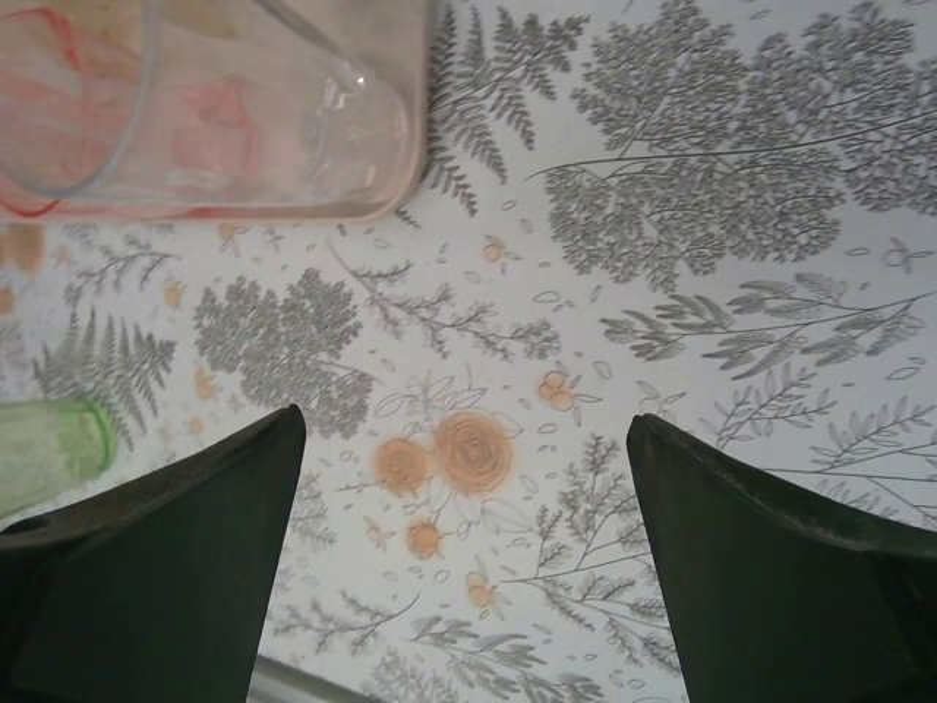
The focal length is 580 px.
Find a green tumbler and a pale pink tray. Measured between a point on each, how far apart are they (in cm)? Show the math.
Green tumbler: pixel (56, 443), depth ≈ 35.4 cm
Pale pink tray: pixel (388, 32), depth ≈ 26.1 cm
Difference in the image plane ≈ 29.9 cm
Depth difference = 35.4 - 26.1 = 9.3 cm
Total distance = √(difference in the image plane² + depth difference²) = √(29.9² + 9.3²) = 31.3 cm
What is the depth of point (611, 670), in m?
0.26
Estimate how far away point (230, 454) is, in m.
0.11
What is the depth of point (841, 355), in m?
0.20
